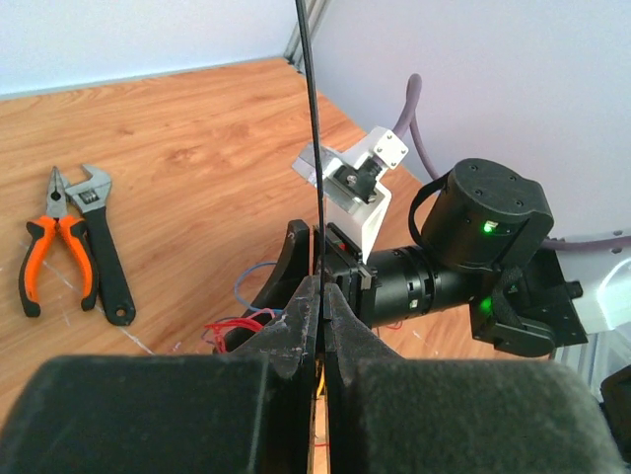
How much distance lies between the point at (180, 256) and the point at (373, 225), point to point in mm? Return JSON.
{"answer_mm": 250}
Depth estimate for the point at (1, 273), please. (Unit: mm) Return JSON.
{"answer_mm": 328}
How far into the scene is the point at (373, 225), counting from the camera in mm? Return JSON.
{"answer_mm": 244}
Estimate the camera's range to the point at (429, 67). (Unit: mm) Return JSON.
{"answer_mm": 690}
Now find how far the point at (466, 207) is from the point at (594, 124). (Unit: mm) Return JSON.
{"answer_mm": 505}
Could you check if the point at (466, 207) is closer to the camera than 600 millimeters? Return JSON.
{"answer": true}
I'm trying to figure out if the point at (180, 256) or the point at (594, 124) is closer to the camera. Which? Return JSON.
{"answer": "point at (180, 256)"}
